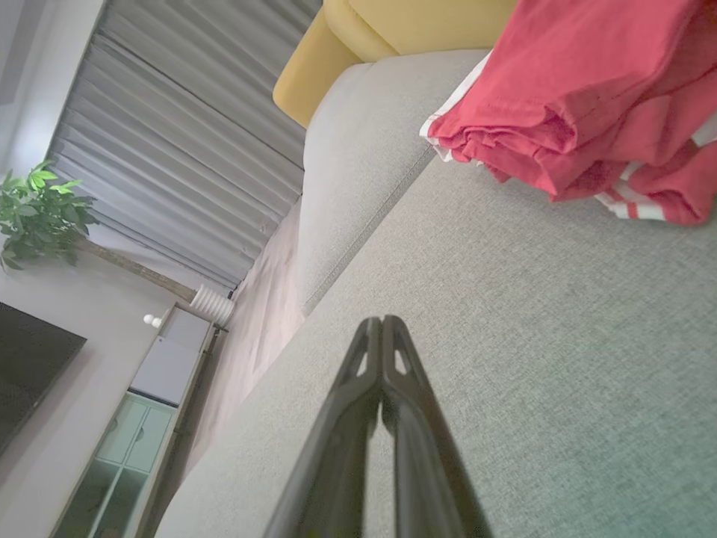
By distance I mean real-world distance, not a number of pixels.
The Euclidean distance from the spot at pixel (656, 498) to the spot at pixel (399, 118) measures 25.5 inches.
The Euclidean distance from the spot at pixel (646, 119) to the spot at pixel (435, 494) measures 6.2 inches.
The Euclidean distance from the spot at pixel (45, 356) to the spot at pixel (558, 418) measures 121.2 inches.
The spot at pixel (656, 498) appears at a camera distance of 4.2 inches.
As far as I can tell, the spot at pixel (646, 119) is 5.4 inches from the camera.
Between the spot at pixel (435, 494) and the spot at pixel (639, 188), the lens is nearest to the spot at pixel (435, 494).
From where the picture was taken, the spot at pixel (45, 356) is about 92.7 inches away.
